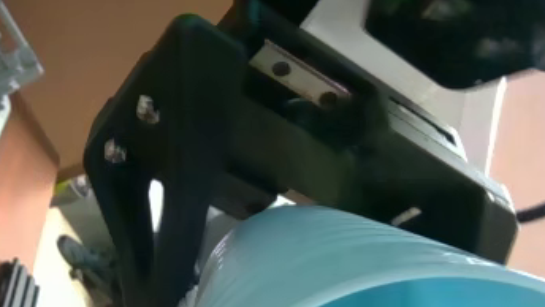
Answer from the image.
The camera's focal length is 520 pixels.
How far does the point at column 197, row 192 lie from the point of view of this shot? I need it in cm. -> About 12.7 cm
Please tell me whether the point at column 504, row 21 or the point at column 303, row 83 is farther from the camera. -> The point at column 303, row 83
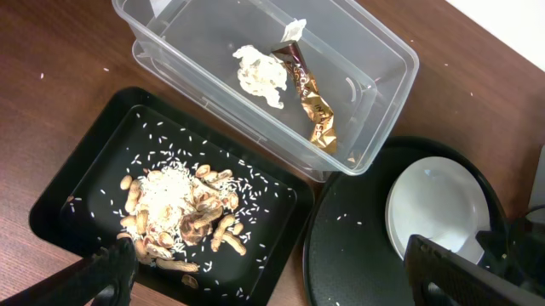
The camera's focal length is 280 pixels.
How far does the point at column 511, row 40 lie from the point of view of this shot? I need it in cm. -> About 53.5 cm
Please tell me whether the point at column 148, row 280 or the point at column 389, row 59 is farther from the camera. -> The point at column 389, row 59
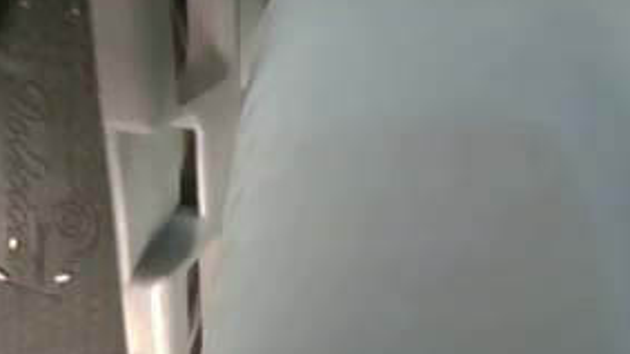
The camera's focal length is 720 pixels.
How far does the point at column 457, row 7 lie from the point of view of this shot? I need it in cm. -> About 7.9 cm
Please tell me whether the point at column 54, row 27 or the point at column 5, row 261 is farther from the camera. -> The point at column 5, row 261
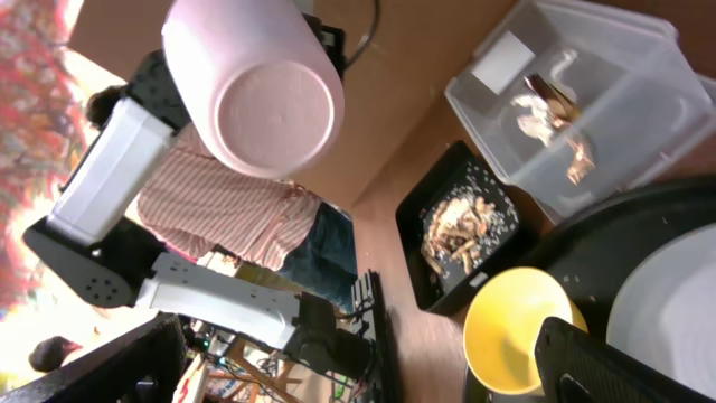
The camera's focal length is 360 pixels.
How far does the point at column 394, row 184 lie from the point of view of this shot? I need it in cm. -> About 88.1 cm
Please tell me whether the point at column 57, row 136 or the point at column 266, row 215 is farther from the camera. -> The point at column 57, row 136
